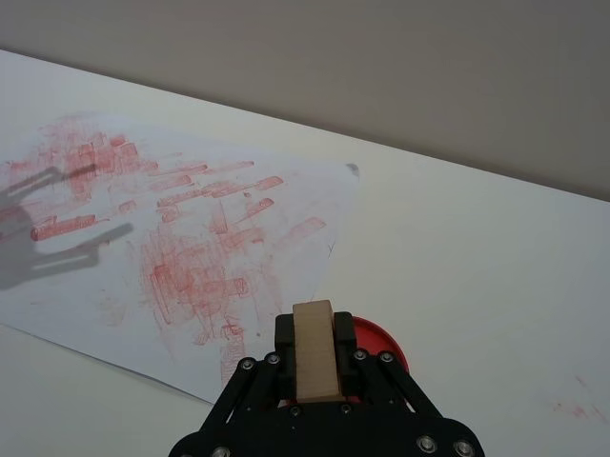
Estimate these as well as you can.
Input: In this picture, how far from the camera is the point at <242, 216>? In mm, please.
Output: Approximately 274 millimetres.
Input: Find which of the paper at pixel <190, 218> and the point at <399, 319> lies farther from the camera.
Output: The paper at pixel <190, 218> sits farther back.
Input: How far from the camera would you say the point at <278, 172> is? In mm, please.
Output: 303 millimetres from the camera.
